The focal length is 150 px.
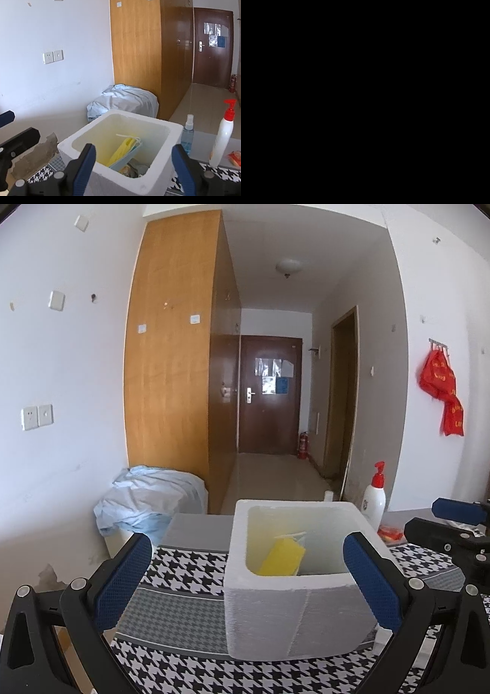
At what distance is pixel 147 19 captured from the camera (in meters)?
1.256

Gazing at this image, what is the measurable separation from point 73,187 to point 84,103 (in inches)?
54.70

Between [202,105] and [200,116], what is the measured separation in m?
0.425

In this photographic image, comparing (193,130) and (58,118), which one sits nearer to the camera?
(193,130)

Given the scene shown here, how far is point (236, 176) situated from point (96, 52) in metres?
1.467

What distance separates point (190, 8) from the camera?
2.469m

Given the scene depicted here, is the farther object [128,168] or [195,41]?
[195,41]

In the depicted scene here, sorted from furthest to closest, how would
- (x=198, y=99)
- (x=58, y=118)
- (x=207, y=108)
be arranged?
(x=198, y=99), (x=207, y=108), (x=58, y=118)

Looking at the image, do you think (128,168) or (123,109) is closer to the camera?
(128,168)

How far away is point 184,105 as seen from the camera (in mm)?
2339

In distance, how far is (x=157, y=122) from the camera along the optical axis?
28.7 centimetres

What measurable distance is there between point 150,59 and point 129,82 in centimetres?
37.9

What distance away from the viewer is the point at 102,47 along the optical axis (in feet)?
4.846

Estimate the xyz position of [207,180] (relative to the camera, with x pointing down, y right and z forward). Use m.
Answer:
(0.046, 0.048, 0.060)

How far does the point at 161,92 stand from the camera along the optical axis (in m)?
1.471

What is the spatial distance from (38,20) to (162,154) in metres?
1.163

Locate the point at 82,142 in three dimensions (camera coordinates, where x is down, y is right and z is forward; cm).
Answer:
(8.4, -7.4, 26.4)

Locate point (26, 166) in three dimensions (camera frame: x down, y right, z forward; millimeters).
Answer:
(542, -800, 918)

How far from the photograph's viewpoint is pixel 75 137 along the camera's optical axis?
258mm

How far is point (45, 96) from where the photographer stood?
104.7cm

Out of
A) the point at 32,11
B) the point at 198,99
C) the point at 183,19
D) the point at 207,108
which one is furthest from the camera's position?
the point at 198,99

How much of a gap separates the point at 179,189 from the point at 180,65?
2.095m

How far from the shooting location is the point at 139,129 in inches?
12.16
